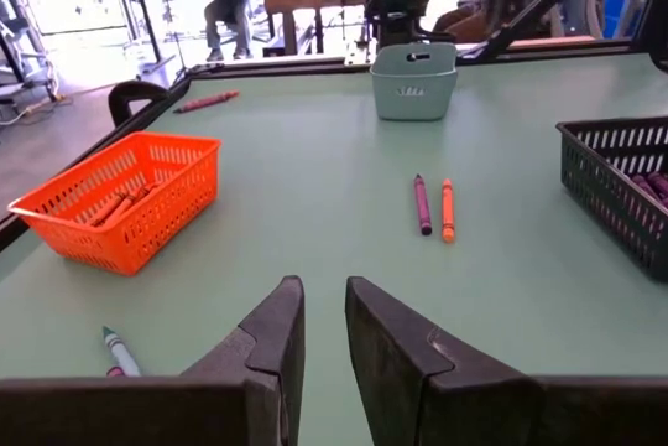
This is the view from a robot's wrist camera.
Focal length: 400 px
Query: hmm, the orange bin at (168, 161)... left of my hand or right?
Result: left
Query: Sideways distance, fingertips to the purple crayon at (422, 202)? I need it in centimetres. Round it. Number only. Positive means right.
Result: +11
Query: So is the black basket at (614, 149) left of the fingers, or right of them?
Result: right
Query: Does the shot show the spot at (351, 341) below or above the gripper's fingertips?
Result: below
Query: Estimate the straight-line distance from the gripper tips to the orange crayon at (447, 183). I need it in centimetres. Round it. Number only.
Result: 32
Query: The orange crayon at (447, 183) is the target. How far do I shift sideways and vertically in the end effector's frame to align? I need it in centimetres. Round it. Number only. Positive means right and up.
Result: [+14, -4]
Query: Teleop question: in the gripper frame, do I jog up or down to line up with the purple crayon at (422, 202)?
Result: down
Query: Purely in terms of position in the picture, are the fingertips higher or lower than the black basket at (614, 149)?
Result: lower
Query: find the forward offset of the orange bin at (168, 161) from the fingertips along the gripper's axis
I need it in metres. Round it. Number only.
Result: 0.34
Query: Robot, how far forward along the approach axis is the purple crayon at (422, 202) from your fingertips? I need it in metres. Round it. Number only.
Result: 0.26
